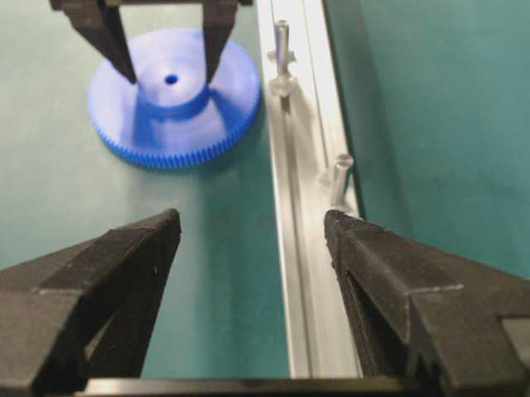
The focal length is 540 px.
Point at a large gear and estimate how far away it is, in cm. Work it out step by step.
Position in the image: (170, 120)
Edge pixels: (88, 98), (259, 98)
Span in pixels = 259 - 88 = 171 px
Actual span ≈ 15.0 cm
Distance from the camera = focal length × actual span / span in pixels = 540 × 15.0 / 171 = 47.4 cm
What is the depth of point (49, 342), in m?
0.077
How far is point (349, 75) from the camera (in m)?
0.489
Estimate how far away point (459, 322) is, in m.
0.080
